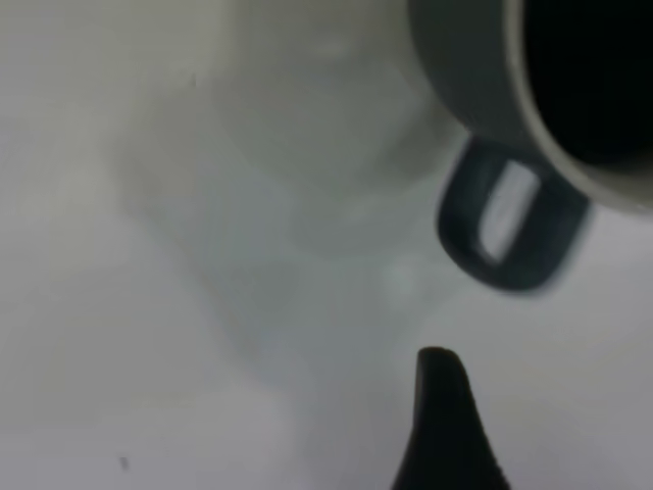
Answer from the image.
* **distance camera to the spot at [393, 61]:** 0.210 meters
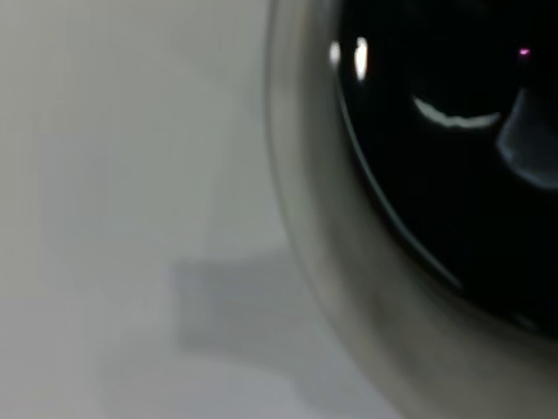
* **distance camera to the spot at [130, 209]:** 0.182 meters
